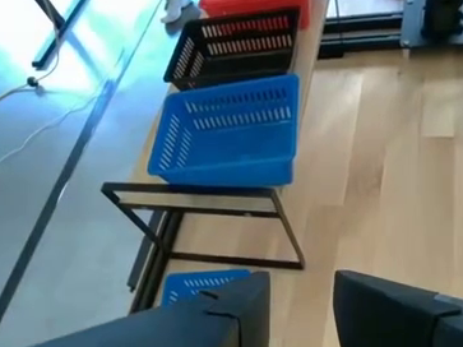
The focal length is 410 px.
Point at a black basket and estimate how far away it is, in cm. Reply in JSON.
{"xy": [235, 49], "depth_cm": 56.5}
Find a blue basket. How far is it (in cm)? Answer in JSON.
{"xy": [228, 124], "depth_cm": 49.1}
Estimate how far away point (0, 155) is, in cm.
222.3
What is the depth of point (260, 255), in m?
0.587
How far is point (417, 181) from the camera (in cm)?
57.8
